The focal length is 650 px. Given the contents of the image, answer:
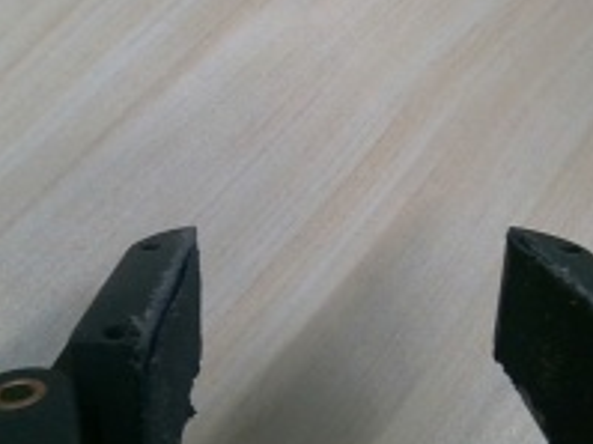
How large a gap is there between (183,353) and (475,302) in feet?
0.26

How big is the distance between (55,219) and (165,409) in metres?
0.07

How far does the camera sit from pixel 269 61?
0.16m

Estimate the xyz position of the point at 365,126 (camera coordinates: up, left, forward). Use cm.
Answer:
(2.2, -1.6, 15.4)

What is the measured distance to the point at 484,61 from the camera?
167 mm

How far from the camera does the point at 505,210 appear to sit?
15.1cm

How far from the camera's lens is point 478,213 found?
150mm

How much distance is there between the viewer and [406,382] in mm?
131

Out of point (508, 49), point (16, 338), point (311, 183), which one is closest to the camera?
point (16, 338)

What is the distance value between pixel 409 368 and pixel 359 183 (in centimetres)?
4.3

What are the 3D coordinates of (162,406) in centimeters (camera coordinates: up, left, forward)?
(-2.1, 1.6, 7.4)

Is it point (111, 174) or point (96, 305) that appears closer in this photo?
point (96, 305)

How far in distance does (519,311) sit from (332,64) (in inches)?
3.51

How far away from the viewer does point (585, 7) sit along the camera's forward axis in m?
0.18

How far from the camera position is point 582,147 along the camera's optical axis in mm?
161

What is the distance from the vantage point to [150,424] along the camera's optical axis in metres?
0.07

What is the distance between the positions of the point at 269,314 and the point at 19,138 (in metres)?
0.07

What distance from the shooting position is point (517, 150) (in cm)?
15.8

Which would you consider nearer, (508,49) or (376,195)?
(376,195)

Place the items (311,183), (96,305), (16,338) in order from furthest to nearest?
(311,183) → (16,338) → (96,305)

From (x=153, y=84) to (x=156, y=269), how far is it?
7.9 centimetres

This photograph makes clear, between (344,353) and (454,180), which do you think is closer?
(344,353)

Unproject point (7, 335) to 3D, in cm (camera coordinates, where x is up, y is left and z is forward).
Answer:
(-2.2, 5.6, 12.3)
